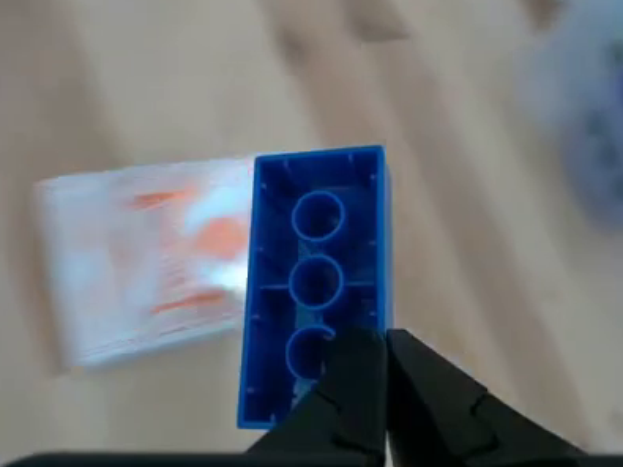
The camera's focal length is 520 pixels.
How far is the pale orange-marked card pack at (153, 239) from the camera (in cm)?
19.2
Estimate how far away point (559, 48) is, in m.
0.28
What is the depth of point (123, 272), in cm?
17.9
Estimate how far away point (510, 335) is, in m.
0.25
